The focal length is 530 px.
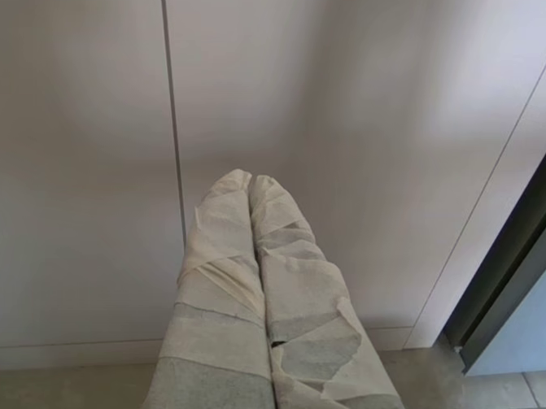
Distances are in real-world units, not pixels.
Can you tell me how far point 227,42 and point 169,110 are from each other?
11.3 cm

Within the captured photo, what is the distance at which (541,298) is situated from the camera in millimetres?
954

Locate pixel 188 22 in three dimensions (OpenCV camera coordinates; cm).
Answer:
(-9.3, -19.6, 57.2)

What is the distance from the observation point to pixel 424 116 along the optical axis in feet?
2.392

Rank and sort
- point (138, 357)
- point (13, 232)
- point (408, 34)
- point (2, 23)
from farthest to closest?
point (138, 357) → point (13, 232) → point (408, 34) → point (2, 23)

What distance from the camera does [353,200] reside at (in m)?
0.829

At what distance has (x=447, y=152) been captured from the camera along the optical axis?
0.785 m

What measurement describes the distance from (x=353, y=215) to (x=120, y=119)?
0.391 metres

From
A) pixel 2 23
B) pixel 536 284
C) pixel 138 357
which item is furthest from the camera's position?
pixel 138 357

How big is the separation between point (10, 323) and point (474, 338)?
2.939 feet

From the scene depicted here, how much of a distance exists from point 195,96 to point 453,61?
0.309 meters

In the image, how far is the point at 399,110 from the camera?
714mm

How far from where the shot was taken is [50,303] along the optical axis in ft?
2.954

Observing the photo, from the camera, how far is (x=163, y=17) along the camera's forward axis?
0.563 m

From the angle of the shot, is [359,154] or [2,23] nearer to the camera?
[2,23]

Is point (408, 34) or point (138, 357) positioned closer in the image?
point (408, 34)

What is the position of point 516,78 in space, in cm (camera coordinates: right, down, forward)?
(29.4, -15.5, 71.0)

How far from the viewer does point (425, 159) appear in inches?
31.07

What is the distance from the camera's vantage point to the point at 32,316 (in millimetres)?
921

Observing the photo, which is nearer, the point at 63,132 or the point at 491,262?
the point at 63,132

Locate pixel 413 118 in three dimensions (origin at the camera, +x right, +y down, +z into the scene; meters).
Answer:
(0.177, -0.112, 0.728)

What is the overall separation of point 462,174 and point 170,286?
0.484m

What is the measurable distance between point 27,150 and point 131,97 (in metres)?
0.159
